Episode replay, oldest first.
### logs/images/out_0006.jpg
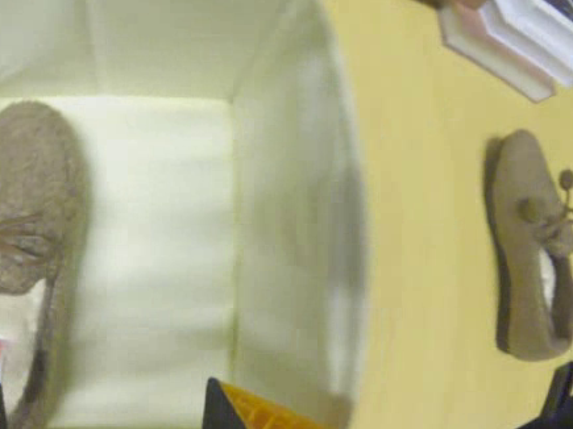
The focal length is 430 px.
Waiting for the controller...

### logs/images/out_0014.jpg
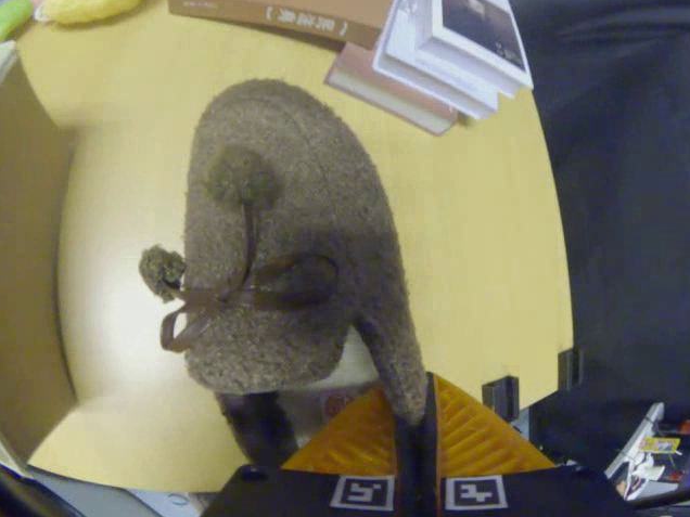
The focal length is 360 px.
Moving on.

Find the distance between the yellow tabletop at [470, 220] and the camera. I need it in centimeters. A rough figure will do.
43 cm
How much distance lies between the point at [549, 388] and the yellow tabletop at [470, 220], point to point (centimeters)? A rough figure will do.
34 cm
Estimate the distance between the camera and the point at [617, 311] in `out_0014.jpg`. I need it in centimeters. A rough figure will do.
87 cm
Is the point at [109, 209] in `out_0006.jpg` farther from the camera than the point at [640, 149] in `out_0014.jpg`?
No
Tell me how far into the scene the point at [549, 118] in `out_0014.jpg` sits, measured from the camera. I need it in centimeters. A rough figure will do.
95 cm
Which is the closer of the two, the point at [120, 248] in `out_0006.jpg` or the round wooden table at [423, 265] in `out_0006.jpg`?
The point at [120, 248] in `out_0006.jpg`
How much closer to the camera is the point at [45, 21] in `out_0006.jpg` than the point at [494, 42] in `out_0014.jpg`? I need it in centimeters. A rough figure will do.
18 cm
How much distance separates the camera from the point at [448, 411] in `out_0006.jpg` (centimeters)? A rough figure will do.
37 cm
